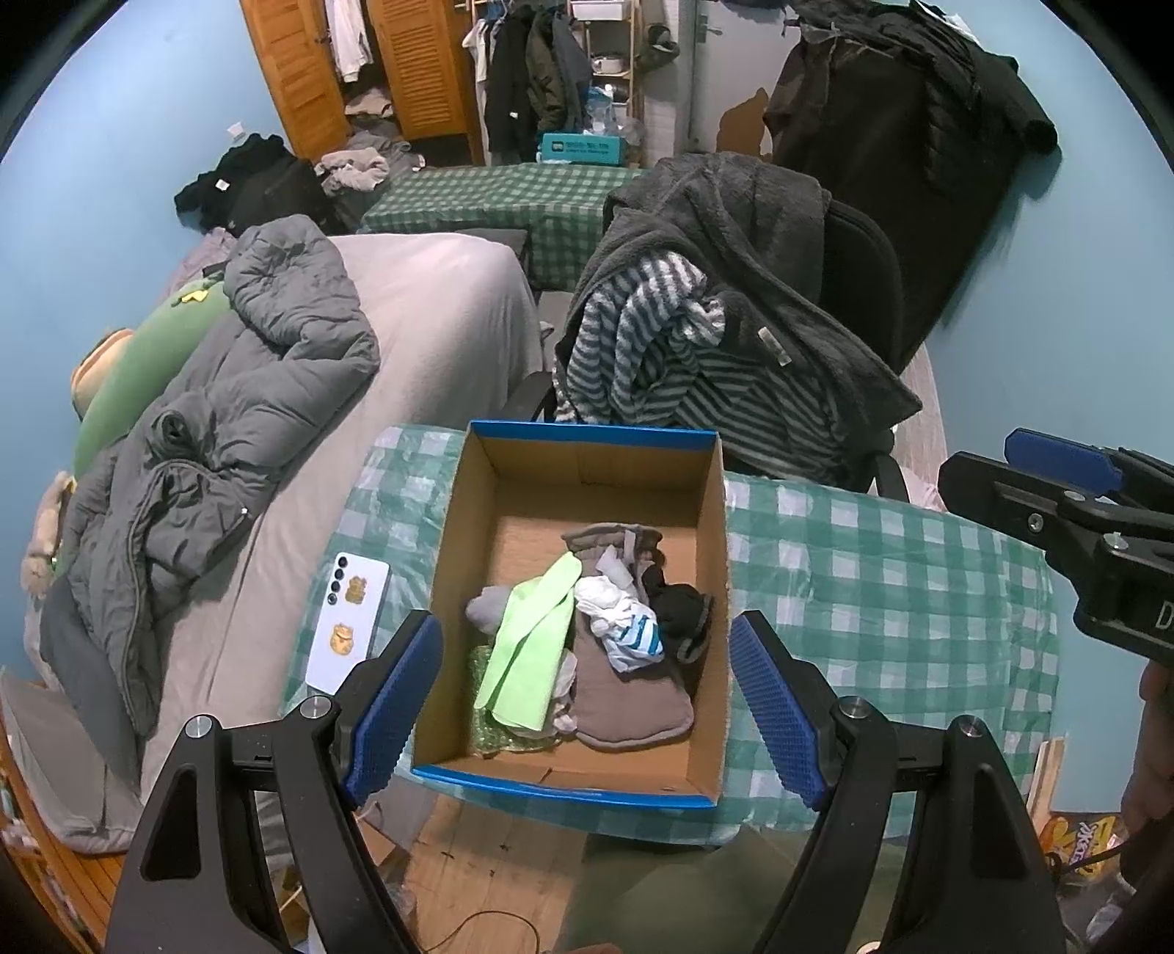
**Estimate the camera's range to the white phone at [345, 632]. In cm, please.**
approx. 42cm

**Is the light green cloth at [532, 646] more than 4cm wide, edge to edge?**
yep

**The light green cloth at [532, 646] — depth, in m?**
approx. 0.37m

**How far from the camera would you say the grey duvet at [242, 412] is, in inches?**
approx. 29in

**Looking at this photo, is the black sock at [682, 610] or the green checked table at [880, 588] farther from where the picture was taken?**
the green checked table

